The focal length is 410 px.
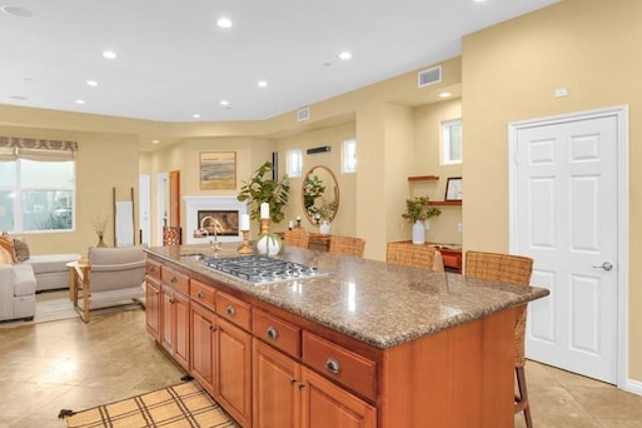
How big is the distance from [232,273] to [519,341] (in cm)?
173

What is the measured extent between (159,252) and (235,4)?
226cm

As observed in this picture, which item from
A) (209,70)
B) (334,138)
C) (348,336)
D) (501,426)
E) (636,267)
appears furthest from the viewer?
(334,138)

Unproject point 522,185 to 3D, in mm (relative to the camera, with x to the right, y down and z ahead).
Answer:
(1818, -255, 3705)

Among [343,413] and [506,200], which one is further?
[506,200]

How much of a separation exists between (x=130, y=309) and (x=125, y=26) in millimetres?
3414

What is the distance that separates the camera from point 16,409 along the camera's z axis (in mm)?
2877

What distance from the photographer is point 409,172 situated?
5.96 m

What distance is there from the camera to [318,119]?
6.89 metres

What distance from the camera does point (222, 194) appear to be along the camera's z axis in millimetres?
8654

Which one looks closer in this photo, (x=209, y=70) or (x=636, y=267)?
(x=636, y=267)

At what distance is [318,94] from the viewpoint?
6.42 m

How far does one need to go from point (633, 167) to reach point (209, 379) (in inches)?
135

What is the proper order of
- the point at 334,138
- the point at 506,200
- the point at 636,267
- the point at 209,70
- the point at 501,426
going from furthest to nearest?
the point at 334,138 → the point at 209,70 → the point at 506,200 → the point at 636,267 → the point at 501,426

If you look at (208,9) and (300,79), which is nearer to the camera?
(208,9)

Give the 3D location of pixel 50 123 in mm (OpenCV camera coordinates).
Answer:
(-4680, -1574, 7138)

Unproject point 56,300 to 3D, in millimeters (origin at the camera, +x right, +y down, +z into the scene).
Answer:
(-3758, 1236, 5903)

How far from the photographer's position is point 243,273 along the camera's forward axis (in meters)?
2.47

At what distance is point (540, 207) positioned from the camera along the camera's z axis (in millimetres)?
3606

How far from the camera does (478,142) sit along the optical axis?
4.01m

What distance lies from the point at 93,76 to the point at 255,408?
499 cm

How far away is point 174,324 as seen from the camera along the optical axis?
336 cm

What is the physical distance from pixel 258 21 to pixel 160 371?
3.23 metres
